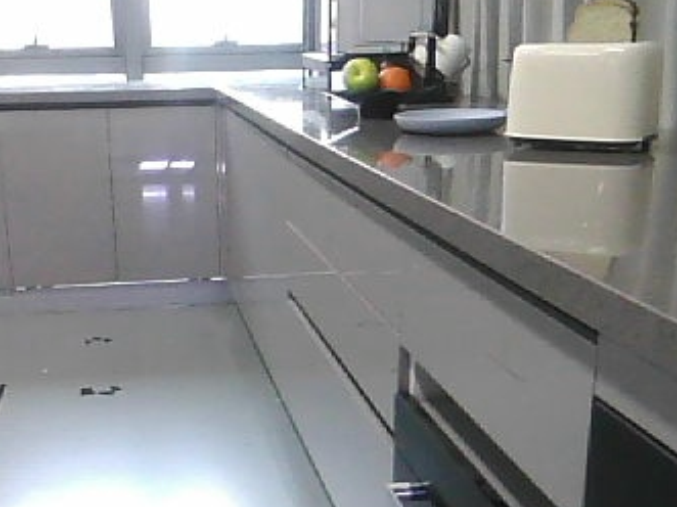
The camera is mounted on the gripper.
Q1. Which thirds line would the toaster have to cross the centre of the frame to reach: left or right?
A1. left

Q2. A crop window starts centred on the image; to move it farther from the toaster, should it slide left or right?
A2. left

